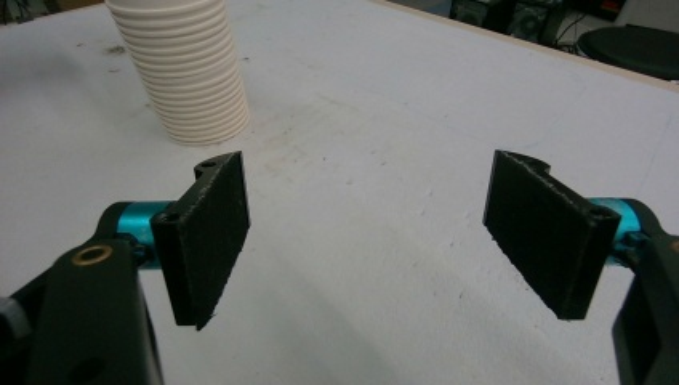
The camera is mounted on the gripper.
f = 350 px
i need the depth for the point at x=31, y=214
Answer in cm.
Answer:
22.4
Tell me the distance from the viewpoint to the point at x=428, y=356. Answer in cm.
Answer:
16.1
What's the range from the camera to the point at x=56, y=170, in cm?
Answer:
25.4
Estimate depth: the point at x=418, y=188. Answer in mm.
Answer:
239
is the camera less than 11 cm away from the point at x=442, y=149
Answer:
no
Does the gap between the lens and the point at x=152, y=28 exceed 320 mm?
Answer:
no
